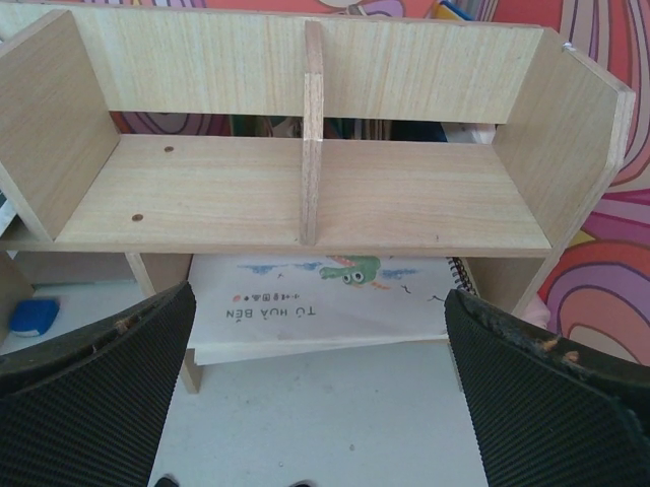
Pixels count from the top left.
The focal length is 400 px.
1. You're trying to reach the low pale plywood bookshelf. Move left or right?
Left.
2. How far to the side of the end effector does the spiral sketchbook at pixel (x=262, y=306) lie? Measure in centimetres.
5.9 cm left.
